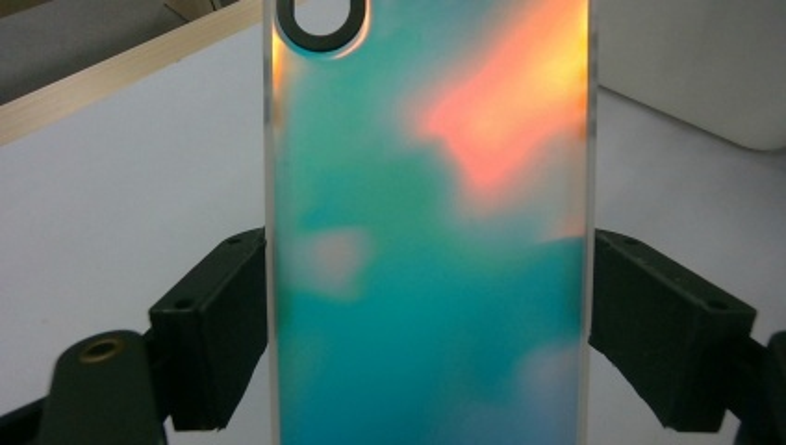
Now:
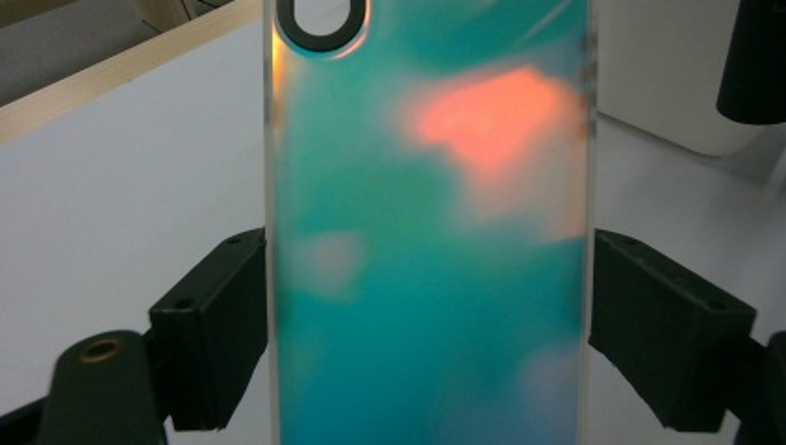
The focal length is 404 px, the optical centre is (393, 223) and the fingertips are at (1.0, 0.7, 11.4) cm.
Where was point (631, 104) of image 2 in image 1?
[670, 94]
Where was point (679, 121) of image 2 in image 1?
[724, 113]
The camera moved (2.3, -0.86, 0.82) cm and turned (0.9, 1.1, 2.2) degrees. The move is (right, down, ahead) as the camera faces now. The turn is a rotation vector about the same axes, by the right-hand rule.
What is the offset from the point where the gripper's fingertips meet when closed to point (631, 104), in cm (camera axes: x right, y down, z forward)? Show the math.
Match in image 1: (670, 94)
Lens distortion: small, but the parallax is too slight for a reliable depth
Depth: about 24.4 cm
Right of the camera = (x - centre x) * depth / focal length = (631 - 393) * 24.4 / 404 = 14.4 cm
Down from the camera = (y - centre y) * depth / focal length = (104 - 223) * 24.4 / 404 = -7.2 cm
From the fingertips = (right, down, depth) - fingertips = (14.4, -7.2, 24.4) - (1.0, 0.7, 11.4) = (13.4, -7.9, 13.0) cm
Between the fingers? no
